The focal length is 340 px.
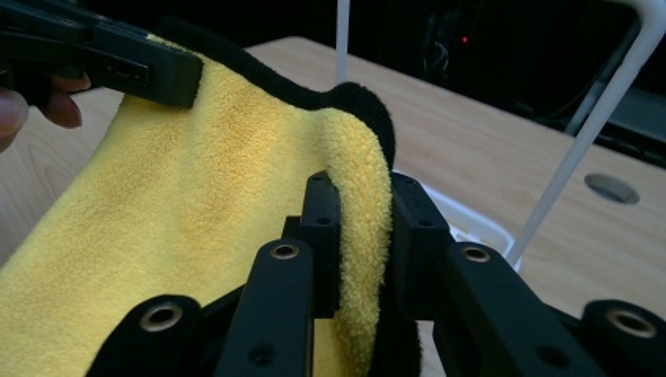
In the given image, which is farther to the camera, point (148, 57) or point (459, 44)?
point (459, 44)

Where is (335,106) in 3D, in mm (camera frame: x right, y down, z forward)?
(1, -26, 107)

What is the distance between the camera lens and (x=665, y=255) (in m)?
0.290

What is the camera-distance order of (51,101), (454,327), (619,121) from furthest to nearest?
(619,121)
(51,101)
(454,327)

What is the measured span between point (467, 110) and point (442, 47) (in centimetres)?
141.9

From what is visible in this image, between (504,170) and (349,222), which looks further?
(504,170)

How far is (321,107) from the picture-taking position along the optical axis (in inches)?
4.50

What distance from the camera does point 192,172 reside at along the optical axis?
12.1 cm

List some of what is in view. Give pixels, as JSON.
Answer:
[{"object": "cloth", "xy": [195, 195]}]

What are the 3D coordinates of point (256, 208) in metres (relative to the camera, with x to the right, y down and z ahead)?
(-0.024, 0.006, 0.110)

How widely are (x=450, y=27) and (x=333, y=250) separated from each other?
6.216 ft

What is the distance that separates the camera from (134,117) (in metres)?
0.140

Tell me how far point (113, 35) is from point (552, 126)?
6.564ft

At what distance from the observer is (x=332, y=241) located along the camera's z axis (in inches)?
2.83

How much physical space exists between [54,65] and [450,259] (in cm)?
15.4

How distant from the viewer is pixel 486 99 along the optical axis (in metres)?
1.645

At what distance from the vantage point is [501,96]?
4.980ft

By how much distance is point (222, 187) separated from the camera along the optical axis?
0.115 metres
